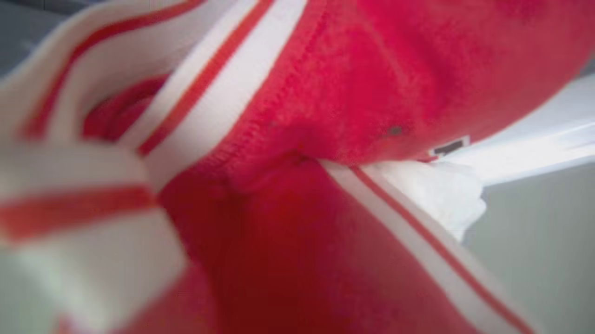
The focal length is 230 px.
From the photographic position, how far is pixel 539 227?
1.245 feet

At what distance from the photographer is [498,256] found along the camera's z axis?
36.5 centimetres

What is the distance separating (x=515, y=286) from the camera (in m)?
0.348

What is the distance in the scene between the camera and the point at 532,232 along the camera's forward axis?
37.6cm

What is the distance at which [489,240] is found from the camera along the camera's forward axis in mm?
375
